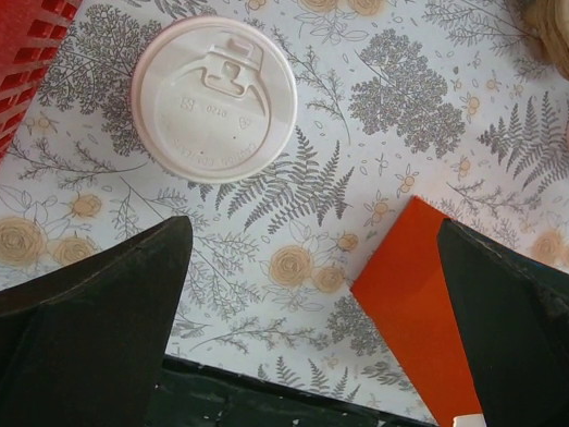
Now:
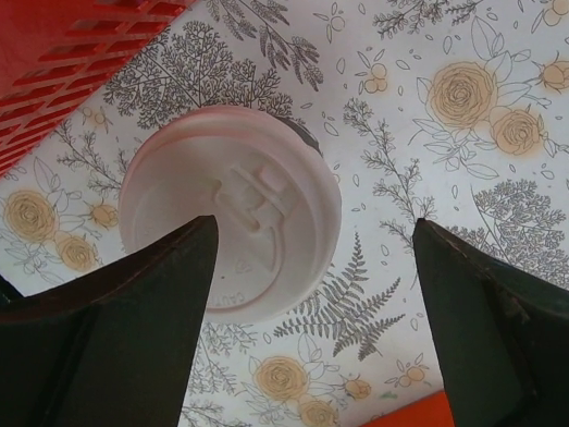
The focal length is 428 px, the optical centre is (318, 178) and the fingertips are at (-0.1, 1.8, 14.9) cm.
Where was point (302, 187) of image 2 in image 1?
[261, 44]
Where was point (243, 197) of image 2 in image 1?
[224, 73]
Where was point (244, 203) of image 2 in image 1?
[226, 77]
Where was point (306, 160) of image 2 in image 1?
[254, 30]
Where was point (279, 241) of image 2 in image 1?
[261, 91]
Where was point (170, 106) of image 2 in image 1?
[103, 85]
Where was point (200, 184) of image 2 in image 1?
[192, 76]
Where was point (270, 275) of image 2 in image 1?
[265, 118]
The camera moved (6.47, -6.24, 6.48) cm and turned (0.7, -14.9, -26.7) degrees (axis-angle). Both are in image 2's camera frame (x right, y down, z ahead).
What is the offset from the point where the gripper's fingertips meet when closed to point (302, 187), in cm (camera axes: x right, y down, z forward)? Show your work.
Match in image 1: (261, 44)
Lens distortion: small
Corrected for the turn = (261, 44) rotated by (-0.7, 14.9, 26.7) degrees = (435, 62)
Shift in x = 435 - 302 = 133 px
Pixels from centre = 435 - 318 = 117 px
Depth = (focal length · move right - pixels from centre · move ahead) / shift = (428 · 6.47 - 117 · 6.48) / 133 = (2769.16 - 758.16) / 133 = 2011 / 133 = 15.1 cm
Right of the camera = (x - centre x) · depth / focal length = (302 - 318) · 15.1 / 428 = -0.6 cm
Down from the camera = (y - centre y) · depth / focal length = (187 - 178) · 15.1 / 428 = 0.3 cm
From the fingertips = (right, down, depth) - fingertips = (-0.6, 0.3, 15.1) - (-0.1, 1.8, 14.9) = (-0.5, -1.5, 0.2) cm
Between the fingers? maybe
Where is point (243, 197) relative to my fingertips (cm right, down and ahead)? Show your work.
Match in image 1: (224, 73)
Lens distortion: small
Corrected for the turn = (224, 73) rotated by (-0.7, 14.9, 26.7) degrees = (388, 74)
Shift in x = 388 - 243 = 145 px
Pixels from centre = 388 - 318 = 70 px
Depth = (focal length · move right - pixels from centre · move ahead) / shift = (428 · 6.47 - 70 · 6.48) / 145 = (2769.16 - 453.6) / 145 = 2315.56 / 145 = 16.0 cm
Right of the camera = (x - centre x) · depth / focal length = (243 - 318) · 16.0 / 428 = -2.8 cm
Down from the camera = (y - centre y) · depth / focal length = (197 - 178) · 16.0 / 428 = 0.7 cm
From the fingertips = (right, down, depth) - fingertips = (-2.8, 0.7, 16.0) - (-0.1, 1.8, 14.9) = (-2.7, -1.1, 1.1) cm
Between the fingers? maybe
